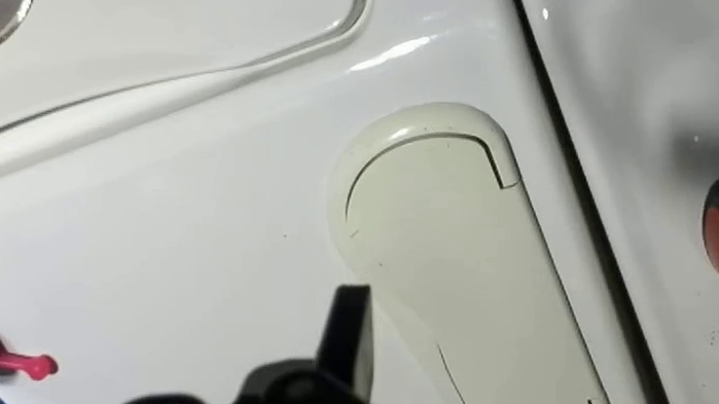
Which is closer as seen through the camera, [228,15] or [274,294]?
[228,15]

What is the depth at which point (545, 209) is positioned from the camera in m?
0.49

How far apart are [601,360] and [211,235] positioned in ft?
0.98

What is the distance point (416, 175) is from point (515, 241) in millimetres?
82

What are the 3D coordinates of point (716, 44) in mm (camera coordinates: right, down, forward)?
(209, -93, 427)

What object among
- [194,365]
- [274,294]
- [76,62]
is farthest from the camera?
[194,365]

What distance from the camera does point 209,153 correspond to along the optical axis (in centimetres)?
50.9

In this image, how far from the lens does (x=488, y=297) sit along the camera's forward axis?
528 millimetres

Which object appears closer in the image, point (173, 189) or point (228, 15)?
point (228, 15)

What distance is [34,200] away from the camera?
554 mm

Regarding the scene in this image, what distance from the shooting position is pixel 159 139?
0.51 meters

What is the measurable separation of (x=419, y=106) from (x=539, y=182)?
0.09 m

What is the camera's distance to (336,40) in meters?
0.46

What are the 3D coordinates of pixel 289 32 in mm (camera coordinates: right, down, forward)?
(-41, -102, 463)

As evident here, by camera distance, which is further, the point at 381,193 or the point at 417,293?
the point at 417,293

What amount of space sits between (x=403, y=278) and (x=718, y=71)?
244 millimetres

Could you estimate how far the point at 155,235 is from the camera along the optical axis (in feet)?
1.81

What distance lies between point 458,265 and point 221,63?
203 mm

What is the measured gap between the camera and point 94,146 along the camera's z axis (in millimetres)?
521

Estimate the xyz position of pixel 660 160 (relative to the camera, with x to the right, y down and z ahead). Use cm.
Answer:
(19.3, -2.6, 46.7)

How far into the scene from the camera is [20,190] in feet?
1.81

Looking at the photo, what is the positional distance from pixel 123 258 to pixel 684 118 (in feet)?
1.31

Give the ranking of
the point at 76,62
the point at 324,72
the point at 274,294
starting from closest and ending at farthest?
the point at 324,72
the point at 76,62
the point at 274,294
